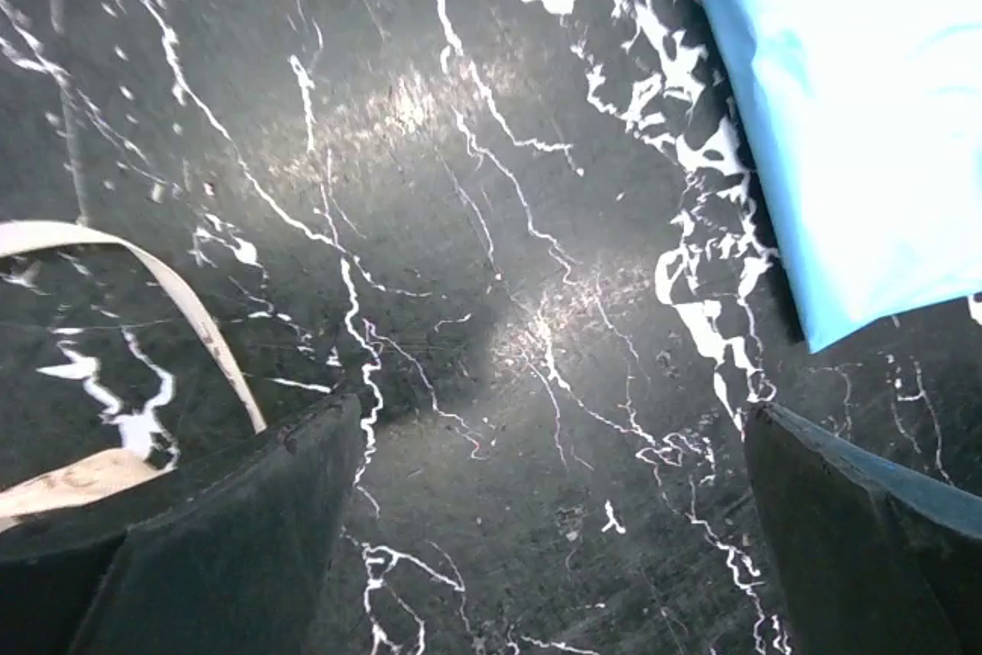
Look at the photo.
How far off is the light blue paper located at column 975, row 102 from the hand's fingertips?
(A) 210 millimetres
(B) 451 millimetres
-> A
